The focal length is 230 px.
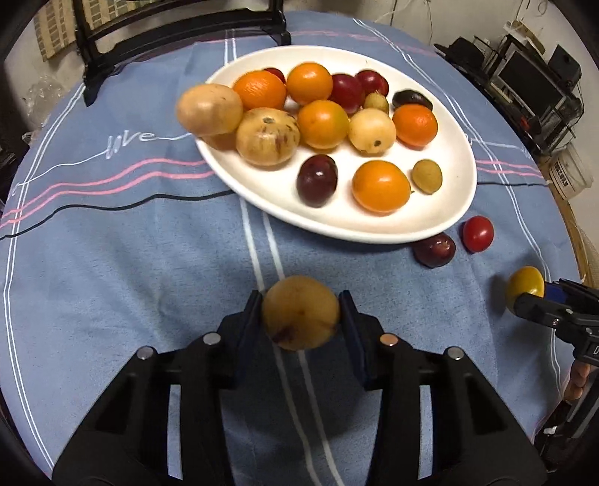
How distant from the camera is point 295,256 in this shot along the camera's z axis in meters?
0.143

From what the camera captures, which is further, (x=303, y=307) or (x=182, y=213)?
(x=182, y=213)

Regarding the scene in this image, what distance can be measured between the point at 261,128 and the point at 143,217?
0.338 feet

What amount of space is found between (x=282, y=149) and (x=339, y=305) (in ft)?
0.326

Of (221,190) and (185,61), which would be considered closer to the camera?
(221,190)

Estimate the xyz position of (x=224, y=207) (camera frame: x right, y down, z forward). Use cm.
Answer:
(-5.1, -2.0, 15.1)

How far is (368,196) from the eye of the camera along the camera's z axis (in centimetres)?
13.4

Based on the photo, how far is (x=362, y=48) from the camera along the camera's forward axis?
28.5cm

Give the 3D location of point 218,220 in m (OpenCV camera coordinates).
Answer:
(-0.054, -0.011, 0.146)

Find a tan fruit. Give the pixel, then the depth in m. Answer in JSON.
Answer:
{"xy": [300, 312], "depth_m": 0.101}

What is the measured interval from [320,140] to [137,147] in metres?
0.159

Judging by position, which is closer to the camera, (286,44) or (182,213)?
(182,213)

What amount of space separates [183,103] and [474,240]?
230 mm

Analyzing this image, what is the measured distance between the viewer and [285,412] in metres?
0.102

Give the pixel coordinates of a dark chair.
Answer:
(179, 33)

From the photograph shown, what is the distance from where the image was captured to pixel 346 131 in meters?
0.157

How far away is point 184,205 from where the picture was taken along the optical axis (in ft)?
0.477

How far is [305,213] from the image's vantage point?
0.138 m

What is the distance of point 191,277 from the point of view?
127 millimetres
